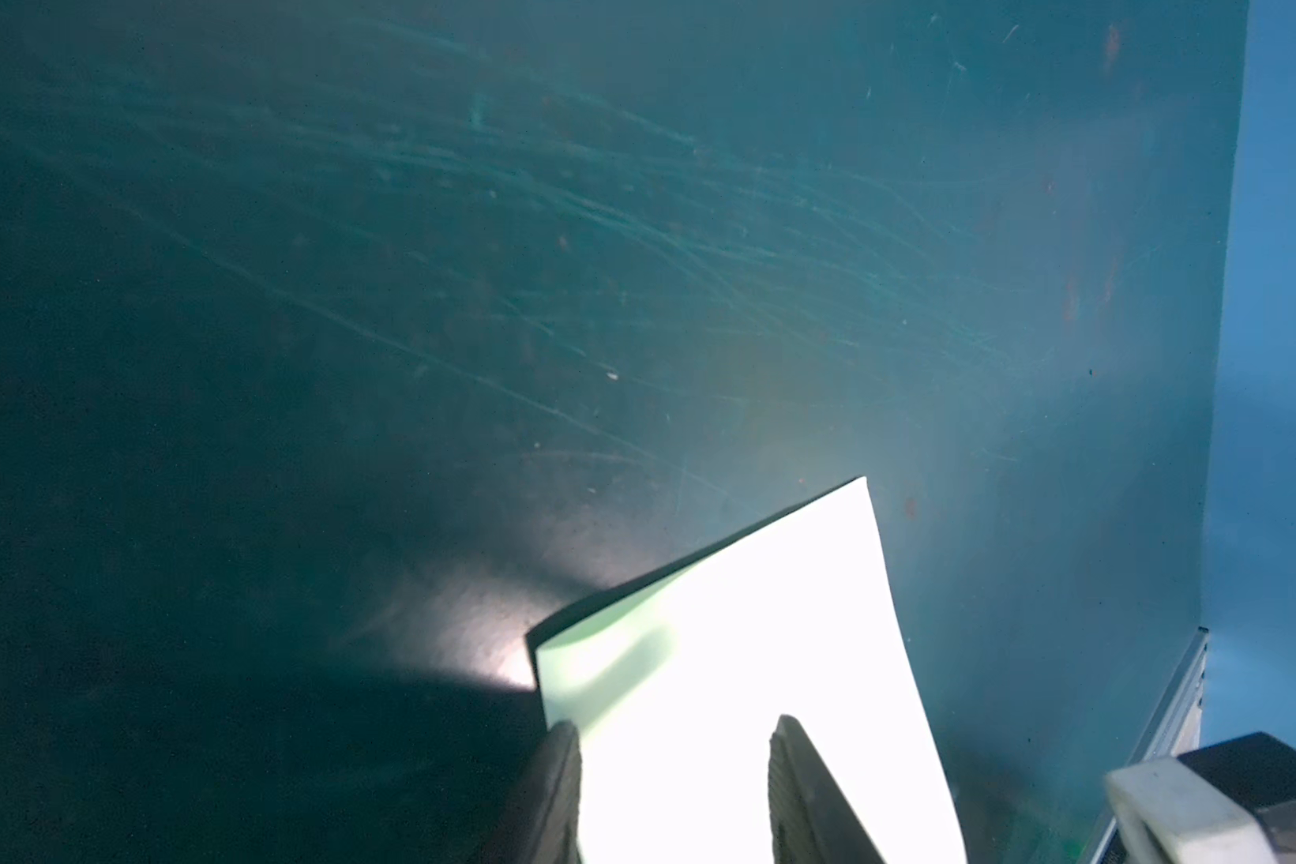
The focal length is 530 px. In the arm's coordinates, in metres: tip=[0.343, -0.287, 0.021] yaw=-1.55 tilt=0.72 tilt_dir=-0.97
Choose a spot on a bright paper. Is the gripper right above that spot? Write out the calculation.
Bright paper: pixel (743, 655)
Where the gripper would land: (634, 693)
Error right in the picture ≈ 0.029 m
Error up in the picture ≈ -0.003 m
Picture right, in the arm's axes = (cos(yaw), sin(yaw)) = (cos(-1.55), sin(-1.55)) = (0.021, -1.000)
Picture up, in the arm's axes = (-sin(yaw), cos(yaw)) = (1.000, 0.021)
Move = error right × picture right + error up × picture up = 0.029 × (0.021, -1.000) + (-0.003) × (1.000, 0.021) = (-0.002, -0.029) m
Goal = tip + move = (0.343, -0.287) + (-0.002, -0.029) = (0.341, -0.316) m
Length of the move = √((-0.002)² + (-0.029)²) = 0.029 m
Lined up (within 0.02 m)? 0.029 ≥ 0.02, so no
